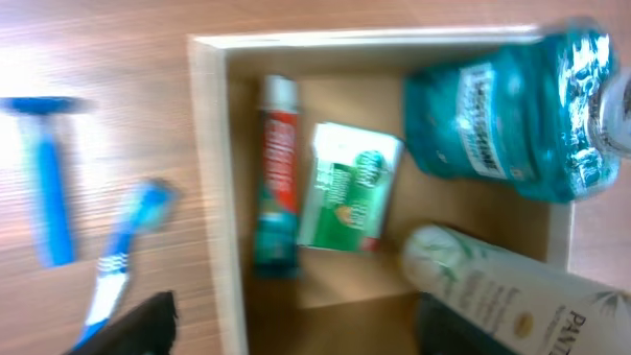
[INFO] the blue bottle at pixel (518,114) offset above or below gripper aim (wrist camera): 3.5 cm up
[INFO] the box at pixel (323,324) offset above or below gripper aim (wrist camera): 13.5 cm down
[INFO] the green soap pack at pixel (355,152) left/right of gripper: Right
[INFO] the blue bottle at pixel (518,114) lateral offset from jaws: 10.1 cm to the right
[INFO] the toothpaste tube at pixel (277,226) left/right of gripper: Left
